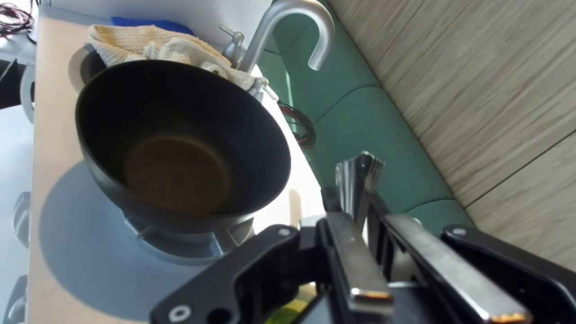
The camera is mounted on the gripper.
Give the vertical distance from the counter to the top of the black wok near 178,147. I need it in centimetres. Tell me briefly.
Its top is 8.9 centimeters up.

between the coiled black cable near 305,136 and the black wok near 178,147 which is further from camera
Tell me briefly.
The farther one is the coiled black cable.

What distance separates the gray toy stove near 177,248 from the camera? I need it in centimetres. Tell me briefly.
Roughly 27.3 centimeters.

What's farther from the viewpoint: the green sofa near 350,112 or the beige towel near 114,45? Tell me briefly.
I'd go with the green sofa.

